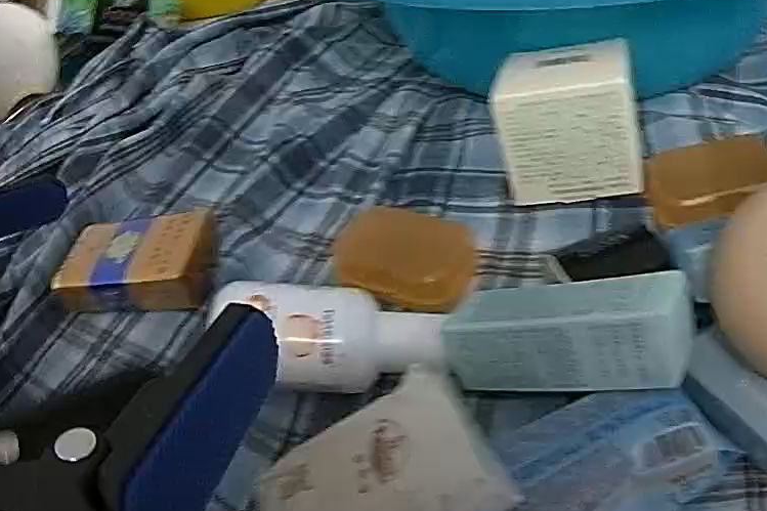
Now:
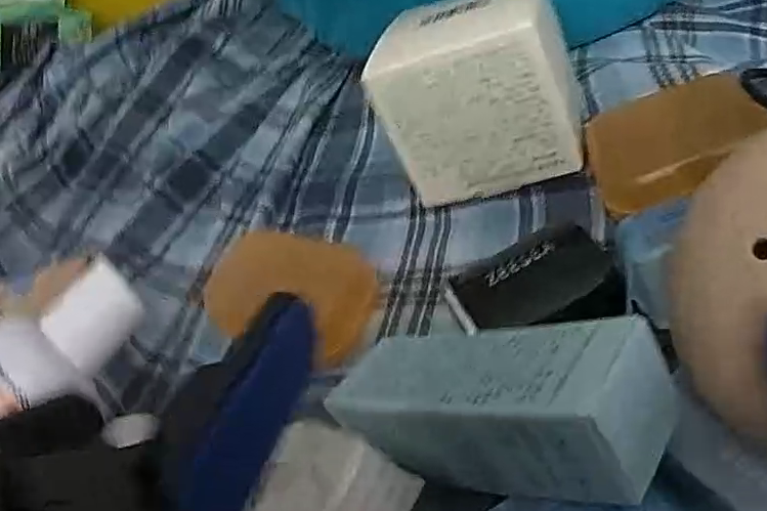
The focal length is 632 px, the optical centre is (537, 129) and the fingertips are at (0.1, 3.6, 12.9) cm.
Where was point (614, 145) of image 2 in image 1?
[667, 177]
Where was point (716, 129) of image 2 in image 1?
[745, 174]
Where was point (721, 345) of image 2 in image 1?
[743, 312]
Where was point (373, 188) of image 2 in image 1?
[468, 187]
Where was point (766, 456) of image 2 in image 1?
out of view
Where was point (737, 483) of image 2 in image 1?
[745, 403]
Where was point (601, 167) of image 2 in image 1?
[657, 191]
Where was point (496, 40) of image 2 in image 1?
[595, 88]
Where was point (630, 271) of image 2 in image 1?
[680, 259]
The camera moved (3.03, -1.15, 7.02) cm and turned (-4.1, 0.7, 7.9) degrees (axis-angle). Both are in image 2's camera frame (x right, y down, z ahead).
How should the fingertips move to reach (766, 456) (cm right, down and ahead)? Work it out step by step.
Same point in image 1: out of view, so can't triangulate
Estimated depth: about 11.3 cm
Right of the camera: about 4.8 cm
Down from the camera: about 6.8 cm
Offset = (right, down, depth) - fingertips = (4.8, 6.8, 11.3) - (0.1, 3.6, 12.9) = (4.7, 3.2, -1.6) cm
Between the fingers? no
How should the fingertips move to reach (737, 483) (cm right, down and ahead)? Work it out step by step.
Same point in image 1: (745, 403)
Lens distortion: too large to triangulate
Estimated depth: about 11.1 cm
Right of the camera: about 4.2 cm
Down from the camera: about 7.3 cm
Offset = (right, down, depth) - fingertips = (4.2, 7.3, 11.1) - (0.1, 3.6, 12.9) = (4.1, 3.7, -1.8) cm
Between the fingers? no
